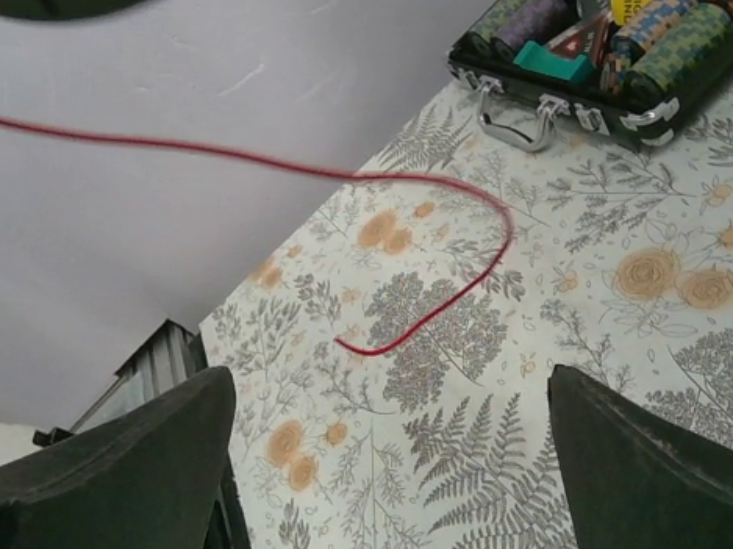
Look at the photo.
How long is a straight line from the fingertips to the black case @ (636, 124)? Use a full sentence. Measured from the fingertips, the black case @ (636, 124) is 347 mm away.
